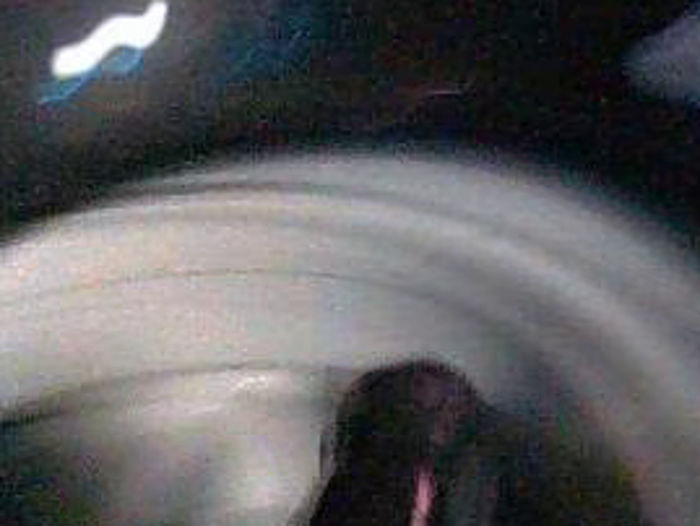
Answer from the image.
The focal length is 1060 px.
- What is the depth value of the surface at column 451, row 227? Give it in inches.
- Somewhere near 15.0 inches.
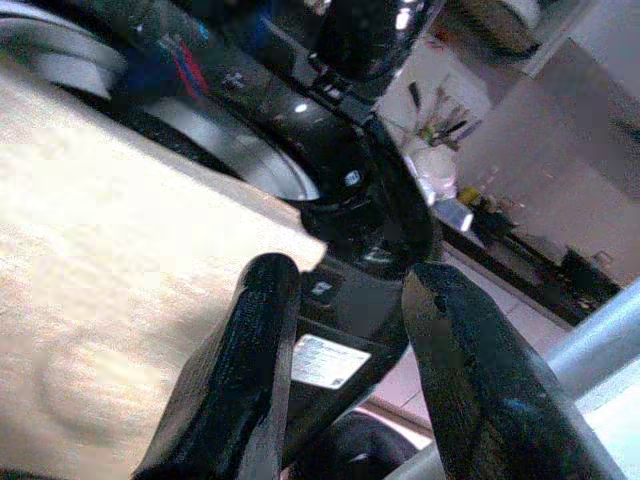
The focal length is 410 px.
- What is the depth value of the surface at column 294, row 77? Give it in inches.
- Somewhere near 23.0 inches.
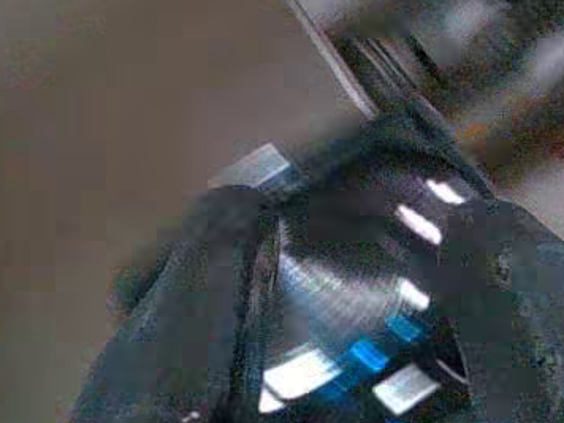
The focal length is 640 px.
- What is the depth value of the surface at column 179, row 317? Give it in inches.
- Somewhere near 2.7 inches.
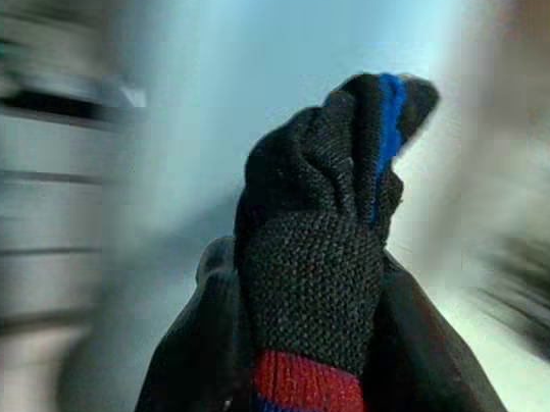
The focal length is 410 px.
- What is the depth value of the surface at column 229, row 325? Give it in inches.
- Somewhere near 2.4 inches.
